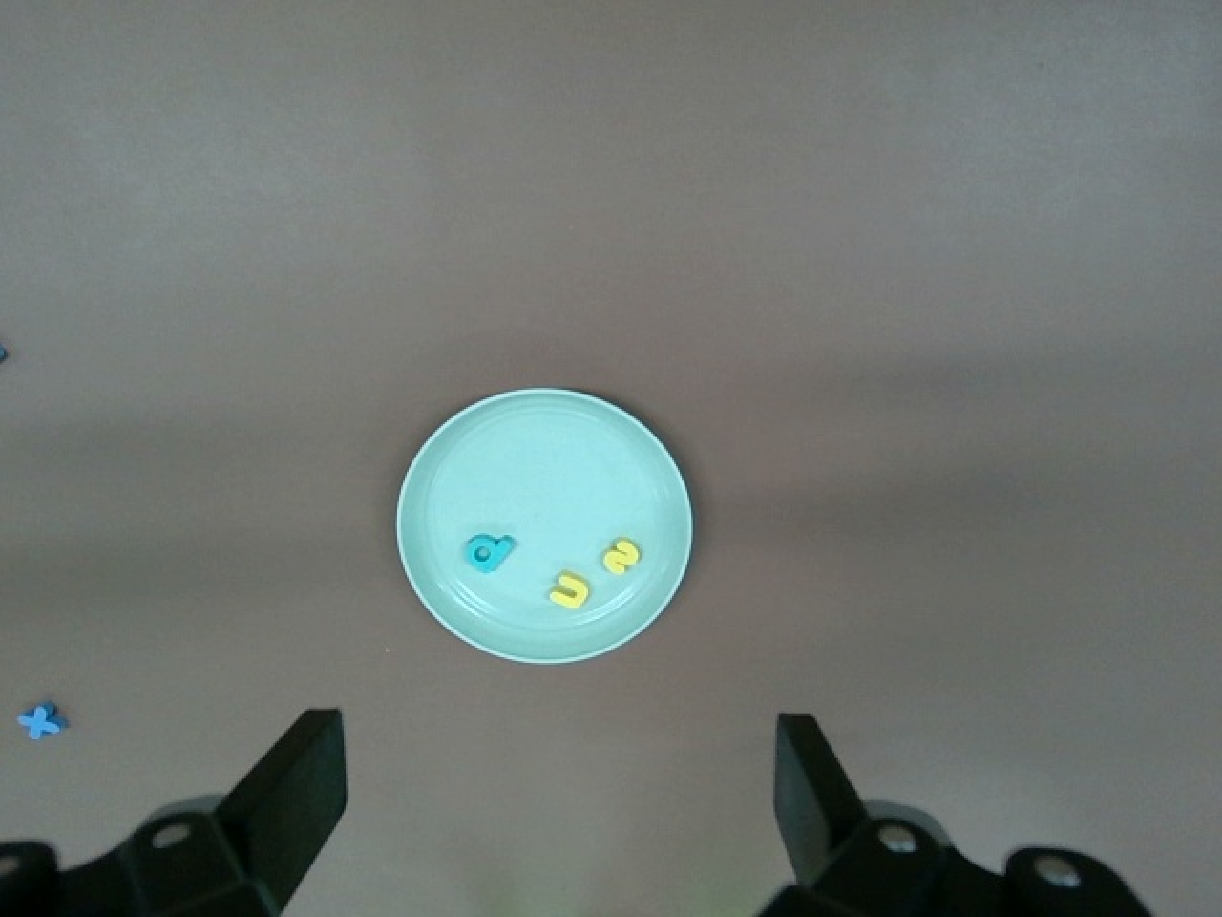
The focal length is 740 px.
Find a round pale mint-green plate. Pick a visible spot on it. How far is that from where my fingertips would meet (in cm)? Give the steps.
Where the fingertips would meet: at (567, 730), depth ≈ 16.4 cm
Round pale mint-green plate: at (548, 469), depth ≈ 50.6 cm
Forward = object depth - fingertip depth = 50.6 - 16.4 = 34.2 cm
Right of the fingertips ≈ -3.5 cm
Down from the fingertips ≈ -5.5 cm
Distance = √(forward² + right² + down²) = √(34.2² + (-3.5)² + (-5.5)²) = 34.8 cm
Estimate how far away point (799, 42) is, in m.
0.436
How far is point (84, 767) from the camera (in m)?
0.575
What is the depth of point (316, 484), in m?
0.512
